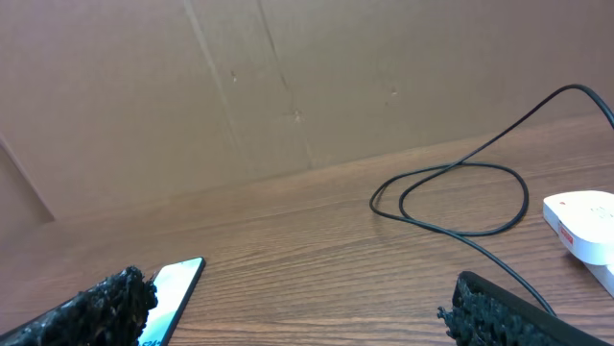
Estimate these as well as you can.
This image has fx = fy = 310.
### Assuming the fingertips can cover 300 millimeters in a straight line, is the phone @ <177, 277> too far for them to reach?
Yes

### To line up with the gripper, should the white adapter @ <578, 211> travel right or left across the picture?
left

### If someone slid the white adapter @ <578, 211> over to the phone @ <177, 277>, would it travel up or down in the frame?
down

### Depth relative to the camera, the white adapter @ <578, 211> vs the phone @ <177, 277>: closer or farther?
closer

